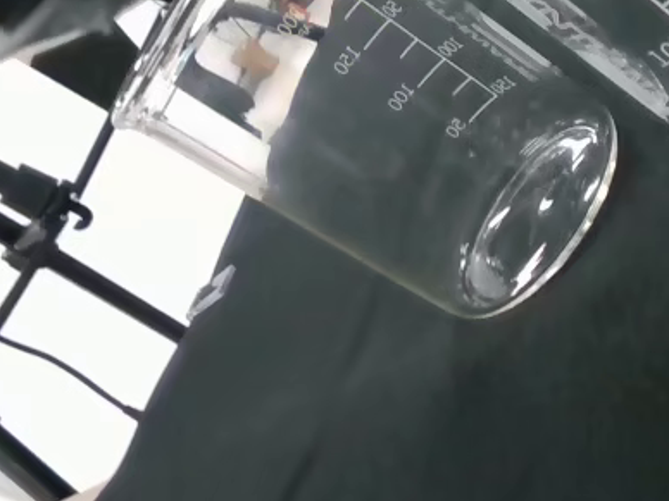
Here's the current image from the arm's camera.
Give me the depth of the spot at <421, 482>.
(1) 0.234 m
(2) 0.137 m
1

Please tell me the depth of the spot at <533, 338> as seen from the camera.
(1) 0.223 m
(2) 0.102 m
1

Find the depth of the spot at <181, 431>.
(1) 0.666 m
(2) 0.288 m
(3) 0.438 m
3

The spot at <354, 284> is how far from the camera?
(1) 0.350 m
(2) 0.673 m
1

